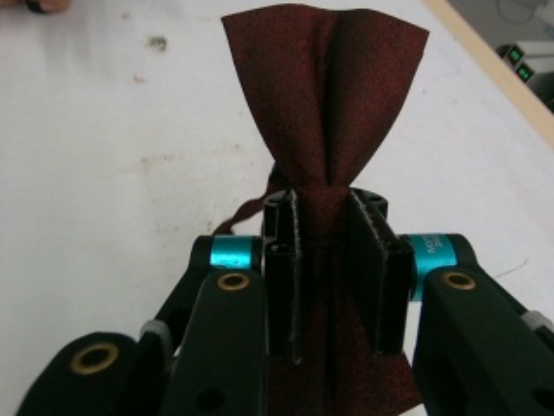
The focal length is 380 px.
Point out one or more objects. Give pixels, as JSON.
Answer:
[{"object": "bow tie", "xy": [324, 96]}]

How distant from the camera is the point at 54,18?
357mm

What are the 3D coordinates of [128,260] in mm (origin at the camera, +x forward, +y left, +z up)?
(235, 92, -33)

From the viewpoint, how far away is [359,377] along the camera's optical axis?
0.10m

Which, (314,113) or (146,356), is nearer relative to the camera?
(146,356)

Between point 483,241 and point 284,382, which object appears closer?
point 284,382

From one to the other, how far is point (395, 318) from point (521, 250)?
260 millimetres

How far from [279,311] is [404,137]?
0.29 metres

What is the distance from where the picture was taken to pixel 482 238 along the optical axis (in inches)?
11.11

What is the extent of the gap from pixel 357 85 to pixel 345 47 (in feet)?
0.04

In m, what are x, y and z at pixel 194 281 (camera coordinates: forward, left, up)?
(0.078, 0.017, -0.015)

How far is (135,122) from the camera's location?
298 mm

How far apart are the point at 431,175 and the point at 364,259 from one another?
0.25m

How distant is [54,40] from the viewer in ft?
1.11

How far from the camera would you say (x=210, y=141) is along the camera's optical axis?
0.979 feet

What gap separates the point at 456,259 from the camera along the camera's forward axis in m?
0.08

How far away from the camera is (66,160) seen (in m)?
0.27

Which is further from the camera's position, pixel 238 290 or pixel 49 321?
pixel 49 321
